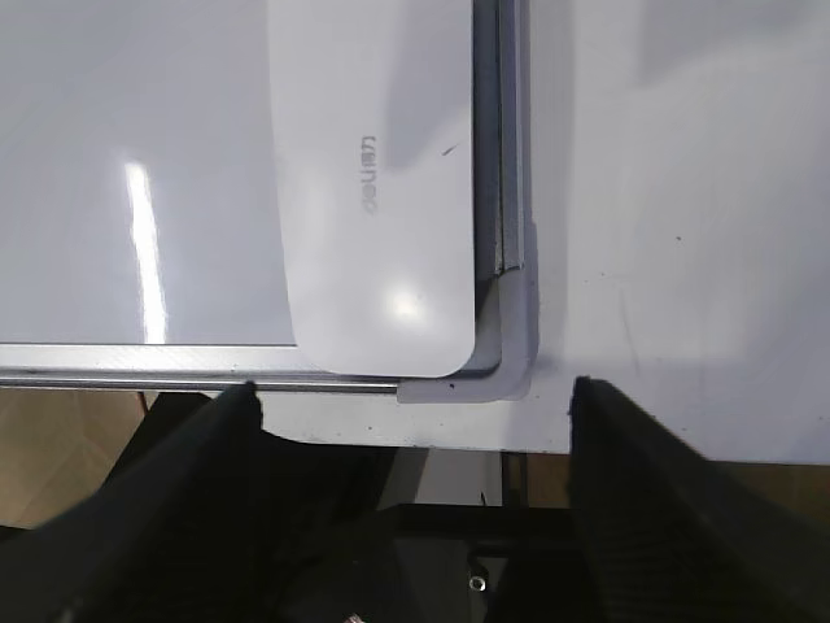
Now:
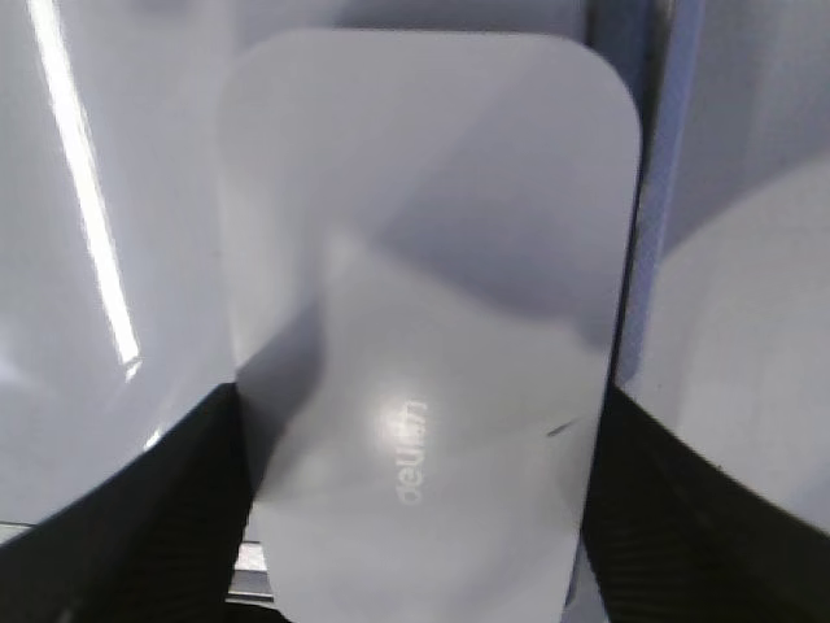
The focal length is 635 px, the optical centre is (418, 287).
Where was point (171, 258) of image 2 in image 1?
[243, 130]
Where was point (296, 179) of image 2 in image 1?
[311, 20]
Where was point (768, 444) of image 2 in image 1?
[630, 259]
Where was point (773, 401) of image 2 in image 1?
[625, 222]
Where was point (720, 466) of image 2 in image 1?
[601, 280]
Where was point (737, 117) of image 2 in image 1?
[563, 24]
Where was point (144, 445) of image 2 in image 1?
[213, 274]
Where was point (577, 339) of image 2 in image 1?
[454, 94]
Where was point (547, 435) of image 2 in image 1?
[443, 154]
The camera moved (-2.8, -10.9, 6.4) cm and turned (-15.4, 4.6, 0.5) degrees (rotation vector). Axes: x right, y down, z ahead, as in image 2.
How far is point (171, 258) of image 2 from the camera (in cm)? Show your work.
In image 1: (243, 130)
Lens distortion: small
Without the rotation = (243, 130) rotated by (15.4, -4.6, -0.5) degrees = (160, -75)
Disparity in y = -75 - 258 = -333 px
Pixels from centre = -75 - 287 = -362 px
Depth = (focal length × move down - pixels from centre × move ahead) / disparity = (635 × (-10.9) - (-362) × 6.4) / (-333) = (-6921.5 - (-2316.8)) / (-333) = -4604.7 / (-333) = 13.8 cm
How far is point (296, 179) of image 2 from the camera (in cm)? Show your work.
In image 1: (311, 20)
Lens distortion: small
Without the rotation = (311, 20) rotated by (15.4, -4.6, -0.5) degrees = (230, -220)
Disparity in y = -220 - 179 = -399 px
Pixels from centre = -220 - 287 = -507 px
Depth = (focal length × move down - pixels from centre × move ahead) / disparity = (635 × (-10.9) - (-507) × 6.4) / (-399) = (-6921.5 - (-3244.8)) / (-399) = -3676.7 / (-399) = 9.2 cm
